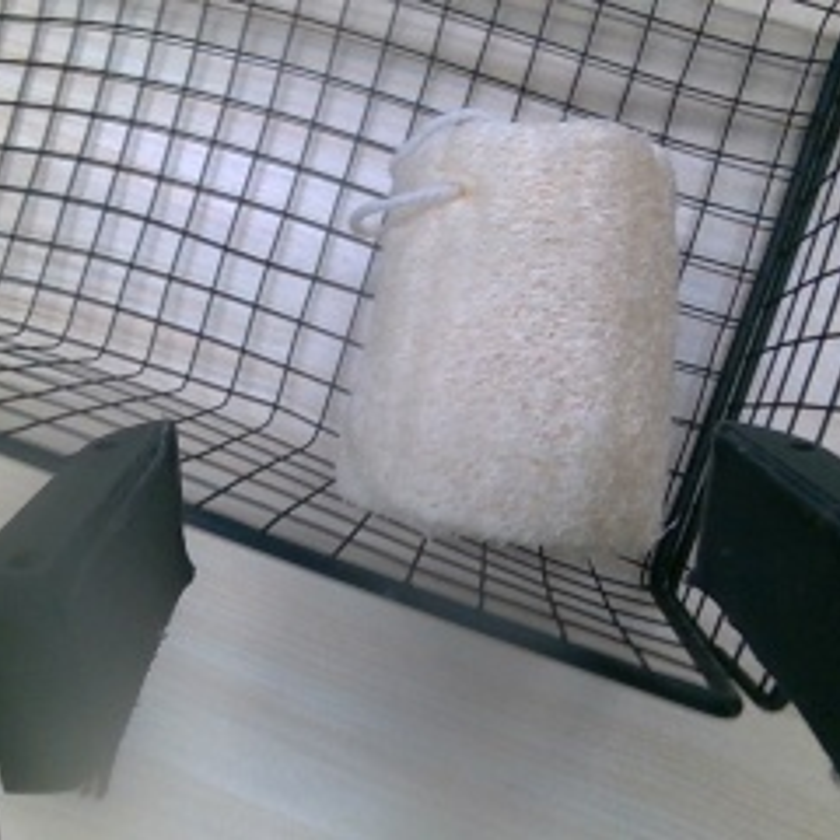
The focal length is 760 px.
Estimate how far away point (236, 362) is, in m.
0.211
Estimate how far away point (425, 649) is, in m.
0.201
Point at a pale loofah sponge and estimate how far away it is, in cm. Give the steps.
Pixel: (512, 376)
Opposite edges: (495, 539), (529, 128)
Apparent size = sqrt((529 - 495)^2 + (539 - 128)^2) = 412 px
Actual size ≈ 7.5 cm
Distance = focal length * actual size / apparent size = 760 * 7.5 / 412 = 13.8 cm
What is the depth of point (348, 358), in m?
0.204
